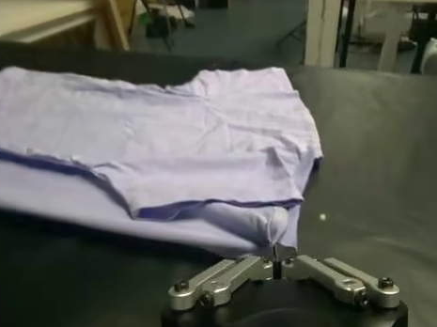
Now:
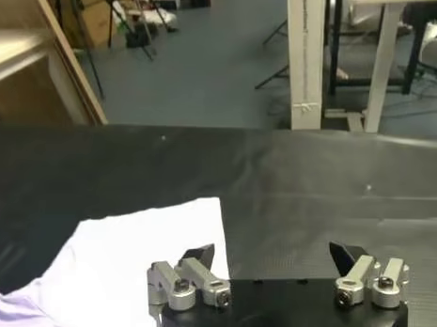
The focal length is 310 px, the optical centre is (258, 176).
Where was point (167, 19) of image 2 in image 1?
[186, 15]
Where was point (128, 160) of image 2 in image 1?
[192, 73]
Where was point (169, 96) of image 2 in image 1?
hidden
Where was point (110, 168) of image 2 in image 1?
[179, 76]
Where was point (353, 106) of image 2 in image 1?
hidden
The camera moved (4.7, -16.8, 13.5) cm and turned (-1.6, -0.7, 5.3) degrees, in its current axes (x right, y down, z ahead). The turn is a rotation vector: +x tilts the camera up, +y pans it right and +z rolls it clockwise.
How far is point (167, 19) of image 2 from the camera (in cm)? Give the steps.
Same point in image 1: (186, 15)
Lens distortion: small
With the camera's turn undone = (186, 15) rotated by (1.6, 0.7, -5.3) degrees = (174, 12)
Shift in x = 174 − 167 = 7 px, too small to triangulate
Depth by eye ≈ 388.8 cm
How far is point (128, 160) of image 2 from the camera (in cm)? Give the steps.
Same point in image 1: (192, 73)
Lens distortion: small
With the camera's turn undone = (192, 73) rotated by (1.6, 0.7, -5.3) degrees = (186, 70)
Shift in y = 70 − 160 = -90 px
Pixels from centre = 70 − 176 = -106 px
Depth = (focal length × move down − pixels from centre × move ahead) ÷ shift = (310 × (-16.8) − (-106) × 13.5) ÷ (-90) = (-5208 − (-1431)) ÷ (-90) = -3777 ÷ (-90) = 42.0 cm
